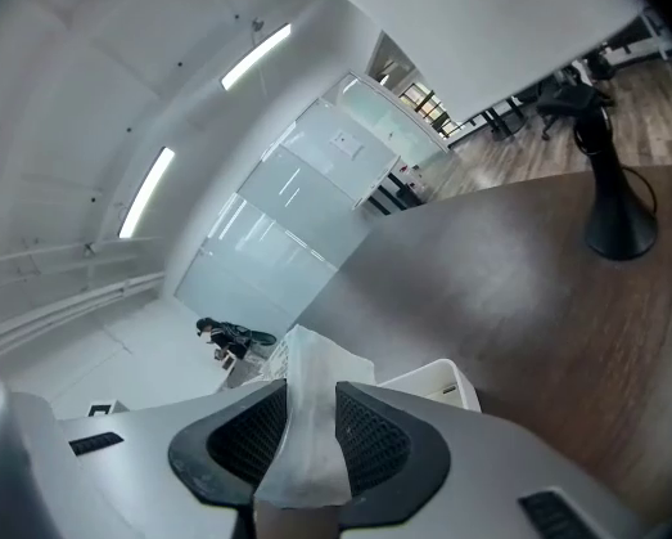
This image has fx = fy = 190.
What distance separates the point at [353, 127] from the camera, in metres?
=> 2.83 m
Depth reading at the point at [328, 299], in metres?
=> 0.80 m
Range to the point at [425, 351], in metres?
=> 0.26 m
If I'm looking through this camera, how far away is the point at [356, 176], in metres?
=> 2.95 m
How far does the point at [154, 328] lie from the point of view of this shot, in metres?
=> 2.11 m
